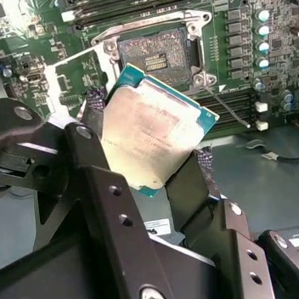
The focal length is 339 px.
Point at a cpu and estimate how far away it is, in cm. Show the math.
Position in the image: (157, 133)
Opposite edges: (103, 109), (186, 157)
Span in the image = √((186 - 103)² + (157 - 109)²) = 96 px
Actual span ≈ 4.2 cm
Depth = focal length · actual span / span in the image = 339 · 4.2 / 96 = 14.8 cm
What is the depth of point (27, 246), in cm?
27.6
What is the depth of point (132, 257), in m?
0.068
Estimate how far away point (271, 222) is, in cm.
24.5
